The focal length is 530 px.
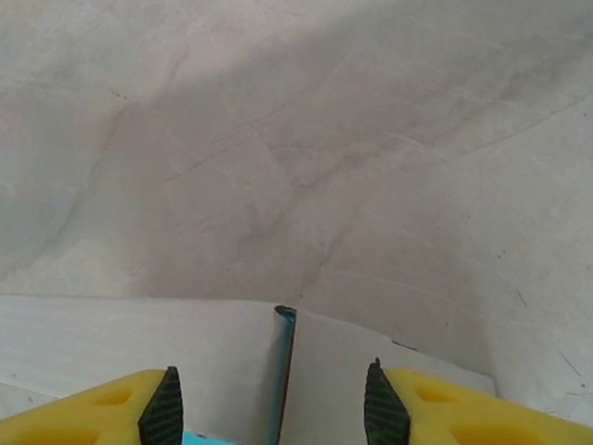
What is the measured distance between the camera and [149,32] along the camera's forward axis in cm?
30.4

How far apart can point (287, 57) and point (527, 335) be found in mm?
156

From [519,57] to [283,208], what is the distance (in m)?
0.12

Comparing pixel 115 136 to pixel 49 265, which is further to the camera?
pixel 49 265

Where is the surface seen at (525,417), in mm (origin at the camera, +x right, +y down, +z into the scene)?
(31, 26, 73)

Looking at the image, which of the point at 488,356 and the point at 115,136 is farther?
the point at 115,136

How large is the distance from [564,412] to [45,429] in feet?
0.57

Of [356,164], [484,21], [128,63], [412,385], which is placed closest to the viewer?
[412,385]

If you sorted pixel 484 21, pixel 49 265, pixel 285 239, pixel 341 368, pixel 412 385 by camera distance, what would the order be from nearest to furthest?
1. pixel 412 385
2. pixel 341 368
3. pixel 484 21
4. pixel 285 239
5. pixel 49 265

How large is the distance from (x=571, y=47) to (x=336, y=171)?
0.10 m

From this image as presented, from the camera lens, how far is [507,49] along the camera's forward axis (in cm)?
19.0

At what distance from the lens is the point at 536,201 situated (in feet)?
0.61

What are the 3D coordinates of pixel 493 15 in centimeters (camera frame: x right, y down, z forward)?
(7.2, -7.6, 19.2)

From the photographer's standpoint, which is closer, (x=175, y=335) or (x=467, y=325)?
(x=175, y=335)

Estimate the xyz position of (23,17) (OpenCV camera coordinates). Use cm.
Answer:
(-21.6, -16.2, 39.2)

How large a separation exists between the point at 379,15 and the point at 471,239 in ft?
0.33

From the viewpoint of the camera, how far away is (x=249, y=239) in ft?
0.87

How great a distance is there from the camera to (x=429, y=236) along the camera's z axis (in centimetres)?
21.0

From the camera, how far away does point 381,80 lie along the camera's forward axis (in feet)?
0.72

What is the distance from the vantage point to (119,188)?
0.33 metres

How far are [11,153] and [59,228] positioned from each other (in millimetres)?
95

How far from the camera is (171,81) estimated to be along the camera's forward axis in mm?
294

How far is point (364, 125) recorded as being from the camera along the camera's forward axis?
0.736ft
